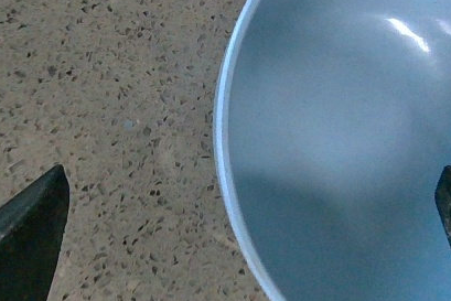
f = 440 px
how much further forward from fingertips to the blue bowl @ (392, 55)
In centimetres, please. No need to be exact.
8

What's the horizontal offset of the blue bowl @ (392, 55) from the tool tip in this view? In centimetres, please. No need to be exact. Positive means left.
-6

